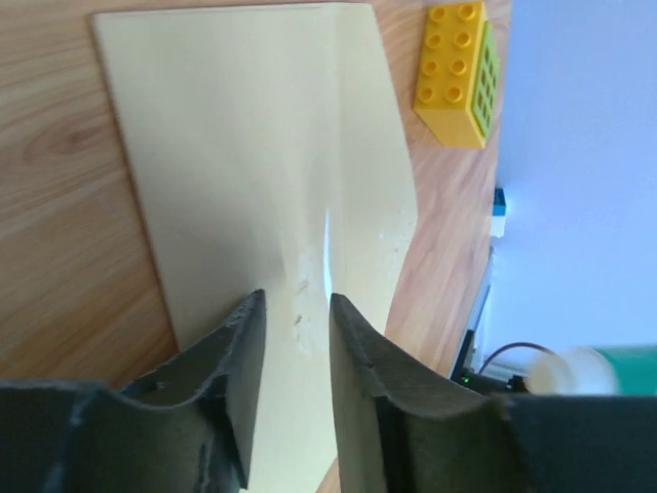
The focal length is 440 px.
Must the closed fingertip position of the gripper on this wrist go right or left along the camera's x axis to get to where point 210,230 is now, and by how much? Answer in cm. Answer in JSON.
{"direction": "left", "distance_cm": 2.3}

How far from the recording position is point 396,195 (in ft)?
0.894

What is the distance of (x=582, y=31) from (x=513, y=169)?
8.58 inches

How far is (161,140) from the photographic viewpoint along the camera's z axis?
106 mm

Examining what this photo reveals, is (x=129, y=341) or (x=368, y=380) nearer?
(x=368, y=380)

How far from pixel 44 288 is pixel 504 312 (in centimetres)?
94.1

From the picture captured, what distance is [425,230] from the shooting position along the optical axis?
1.163 feet

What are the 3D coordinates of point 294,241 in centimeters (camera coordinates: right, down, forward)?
(-1.4, -0.2, 17.0)

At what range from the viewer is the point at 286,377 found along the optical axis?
7.18 inches

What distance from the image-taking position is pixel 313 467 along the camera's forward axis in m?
0.224

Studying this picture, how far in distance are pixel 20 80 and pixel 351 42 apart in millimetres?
142

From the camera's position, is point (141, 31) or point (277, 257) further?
point (277, 257)

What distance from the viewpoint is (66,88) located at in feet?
0.273

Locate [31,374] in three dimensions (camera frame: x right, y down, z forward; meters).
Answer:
(-0.060, 0.026, 0.085)

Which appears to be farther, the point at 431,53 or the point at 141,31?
the point at 431,53

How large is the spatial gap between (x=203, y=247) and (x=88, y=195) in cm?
3.9

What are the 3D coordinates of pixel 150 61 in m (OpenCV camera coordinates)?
(-0.041, -0.043, 0.100)

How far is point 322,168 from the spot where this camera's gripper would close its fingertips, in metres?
0.061

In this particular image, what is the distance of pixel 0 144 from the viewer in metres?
0.074

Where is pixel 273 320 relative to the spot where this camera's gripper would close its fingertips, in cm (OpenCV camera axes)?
(-0.9, 0.9, 1.6)

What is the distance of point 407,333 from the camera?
357 millimetres

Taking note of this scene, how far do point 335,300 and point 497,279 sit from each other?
2.696 ft

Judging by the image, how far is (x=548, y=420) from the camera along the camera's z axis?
3.3cm

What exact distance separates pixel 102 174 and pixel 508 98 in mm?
724

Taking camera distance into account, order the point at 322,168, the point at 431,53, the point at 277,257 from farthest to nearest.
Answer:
the point at 431,53 > the point at 322,168 > the point at 277,257

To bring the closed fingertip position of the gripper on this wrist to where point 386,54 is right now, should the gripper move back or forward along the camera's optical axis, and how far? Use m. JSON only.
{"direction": "forward", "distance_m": 0.079}

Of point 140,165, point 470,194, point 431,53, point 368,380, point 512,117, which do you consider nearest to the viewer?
point 368,380
